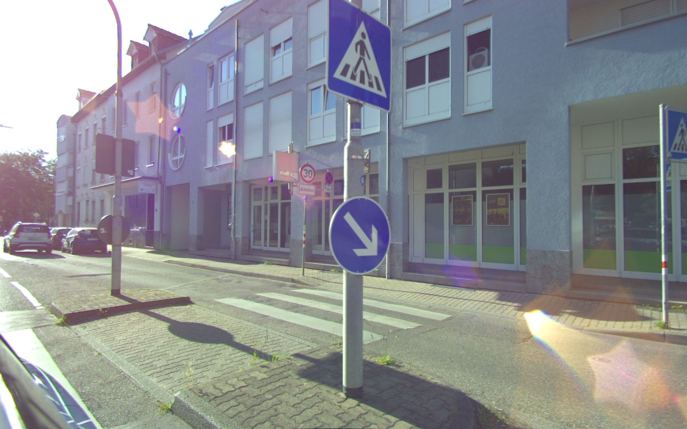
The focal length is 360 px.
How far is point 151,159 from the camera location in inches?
877

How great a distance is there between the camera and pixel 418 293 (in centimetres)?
992

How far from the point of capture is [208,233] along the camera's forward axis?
907 inches

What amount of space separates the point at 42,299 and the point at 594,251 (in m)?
16.2

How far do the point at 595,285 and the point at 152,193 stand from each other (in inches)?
861

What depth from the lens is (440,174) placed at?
9.34 meters

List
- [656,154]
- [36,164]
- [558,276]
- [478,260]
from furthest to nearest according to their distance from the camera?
[36,164] > [478,260] > [656,154] > [558,276]

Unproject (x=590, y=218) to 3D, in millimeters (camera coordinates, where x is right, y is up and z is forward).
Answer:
(6136, -120, 8677)

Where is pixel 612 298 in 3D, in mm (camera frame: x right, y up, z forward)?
(6402, -1939, 8334)

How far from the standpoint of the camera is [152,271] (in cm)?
2011

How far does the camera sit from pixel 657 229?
790cm

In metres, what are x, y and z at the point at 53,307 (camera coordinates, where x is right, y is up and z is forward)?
(-8.16, -2.62, 10.23)

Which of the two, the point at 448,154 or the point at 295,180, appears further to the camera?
the point at 295,180

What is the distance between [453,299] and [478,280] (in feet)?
4.54

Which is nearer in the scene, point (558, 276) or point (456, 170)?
point (558, 276)

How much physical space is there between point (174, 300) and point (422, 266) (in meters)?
8.00

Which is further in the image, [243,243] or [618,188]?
[243,243]

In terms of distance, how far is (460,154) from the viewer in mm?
8990

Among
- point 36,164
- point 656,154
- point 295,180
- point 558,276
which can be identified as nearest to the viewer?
point 558,276

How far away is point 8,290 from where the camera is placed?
13.7 m

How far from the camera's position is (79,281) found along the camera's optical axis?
16722mm

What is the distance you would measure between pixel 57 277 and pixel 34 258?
6.60 feet

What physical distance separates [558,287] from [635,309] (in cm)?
154
